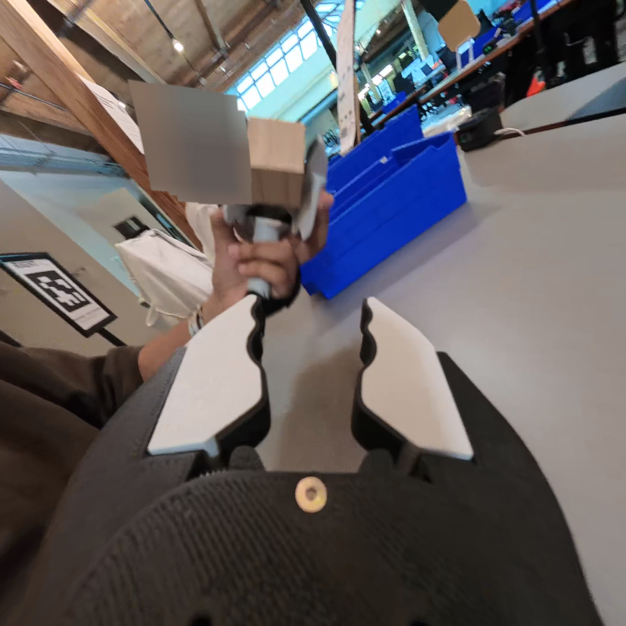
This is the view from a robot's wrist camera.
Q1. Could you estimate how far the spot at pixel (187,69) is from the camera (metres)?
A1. 4.8 metres

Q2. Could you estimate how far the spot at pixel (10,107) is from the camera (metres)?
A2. 2.8 metres

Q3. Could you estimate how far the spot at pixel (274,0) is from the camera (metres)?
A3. 4.3 metres

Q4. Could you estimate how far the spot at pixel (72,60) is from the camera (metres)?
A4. 1.4 metres

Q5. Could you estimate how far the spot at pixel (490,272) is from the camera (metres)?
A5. 0.3 metres

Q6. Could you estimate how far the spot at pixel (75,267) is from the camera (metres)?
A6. 3.4 metres

